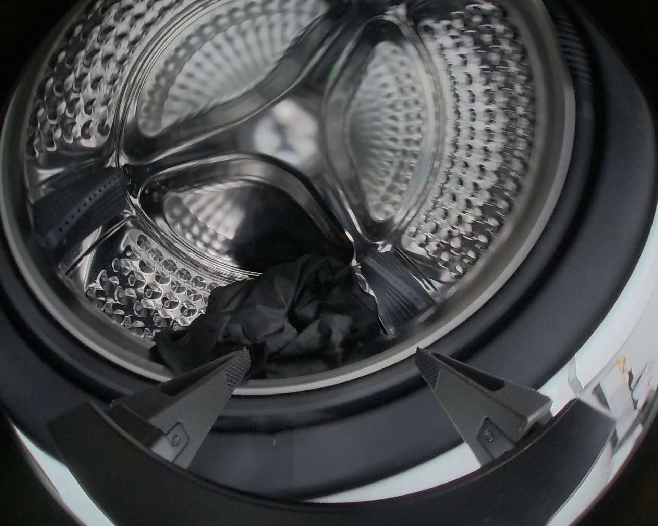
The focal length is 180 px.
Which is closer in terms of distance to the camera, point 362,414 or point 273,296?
point 362,414

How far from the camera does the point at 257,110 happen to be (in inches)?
6.03

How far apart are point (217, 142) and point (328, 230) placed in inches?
8.06

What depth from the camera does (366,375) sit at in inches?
4.54

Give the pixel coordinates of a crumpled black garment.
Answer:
(289,315)

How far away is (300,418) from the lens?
9.0cm

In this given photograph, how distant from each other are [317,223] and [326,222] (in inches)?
0.56

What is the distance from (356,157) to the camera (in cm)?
22.3

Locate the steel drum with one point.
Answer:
(439, 136)

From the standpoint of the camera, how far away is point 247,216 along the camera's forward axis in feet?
0.81

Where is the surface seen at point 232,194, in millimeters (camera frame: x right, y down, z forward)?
(-132, -94, 217)

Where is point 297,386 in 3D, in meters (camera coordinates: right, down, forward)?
(-0.021, 0.087, 0.108)

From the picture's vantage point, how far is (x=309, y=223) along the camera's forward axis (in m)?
0.28

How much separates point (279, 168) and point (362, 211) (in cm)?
14.6

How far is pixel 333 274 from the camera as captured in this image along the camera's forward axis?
0.869 feet

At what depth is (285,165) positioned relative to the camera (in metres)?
0.21

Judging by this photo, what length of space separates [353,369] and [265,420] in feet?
0.23

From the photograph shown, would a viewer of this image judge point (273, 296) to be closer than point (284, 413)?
No
